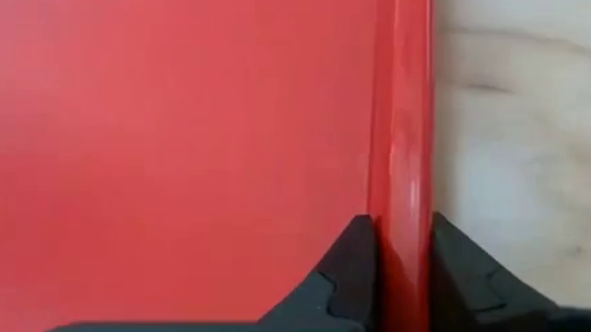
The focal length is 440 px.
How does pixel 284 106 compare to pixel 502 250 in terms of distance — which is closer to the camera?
pixel 502 250

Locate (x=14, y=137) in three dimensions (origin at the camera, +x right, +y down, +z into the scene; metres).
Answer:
(-0.121, -0.012, 0.201)

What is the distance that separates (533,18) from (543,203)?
0.054 meters

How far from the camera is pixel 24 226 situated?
0.185m

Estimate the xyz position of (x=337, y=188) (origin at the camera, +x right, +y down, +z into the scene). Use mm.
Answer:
(14, 8, 143)

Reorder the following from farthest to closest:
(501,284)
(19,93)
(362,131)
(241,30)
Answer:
(19,93) > (241,30) > (362,131) > (501,284)

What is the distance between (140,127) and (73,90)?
0.043m

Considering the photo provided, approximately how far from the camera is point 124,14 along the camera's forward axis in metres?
0.196

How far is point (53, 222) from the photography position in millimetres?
181

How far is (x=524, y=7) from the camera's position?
0.388 feet

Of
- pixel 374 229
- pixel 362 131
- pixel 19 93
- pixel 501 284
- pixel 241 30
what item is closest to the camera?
pixel 501 284

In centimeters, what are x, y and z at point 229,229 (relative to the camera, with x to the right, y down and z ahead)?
(-2.2, 2.2, 15.3)

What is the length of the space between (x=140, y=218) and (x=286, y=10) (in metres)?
0.095

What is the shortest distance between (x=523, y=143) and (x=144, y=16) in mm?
159

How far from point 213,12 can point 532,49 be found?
120 mm

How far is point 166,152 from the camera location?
6.65 inches

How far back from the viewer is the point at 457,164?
11.4cm

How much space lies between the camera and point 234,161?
16.0cm

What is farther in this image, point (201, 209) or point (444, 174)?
point (201, 209)

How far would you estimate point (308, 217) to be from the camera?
14.5cm

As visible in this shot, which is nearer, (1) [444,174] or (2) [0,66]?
(1) [444,174]

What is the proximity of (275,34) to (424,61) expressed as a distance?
0.067 m

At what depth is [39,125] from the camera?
0.196m
